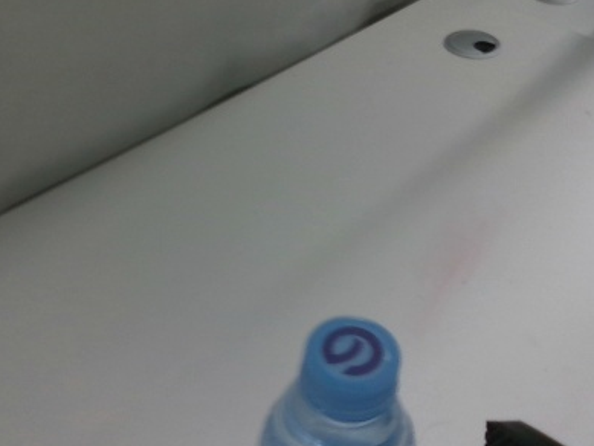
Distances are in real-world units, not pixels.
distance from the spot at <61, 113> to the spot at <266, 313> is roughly 0.215 m
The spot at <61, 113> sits 0.485 m from the camera.
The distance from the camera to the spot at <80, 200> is 0.461 m.
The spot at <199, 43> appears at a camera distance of 0.549 m.
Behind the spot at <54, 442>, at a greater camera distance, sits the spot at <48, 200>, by 0.103 m.
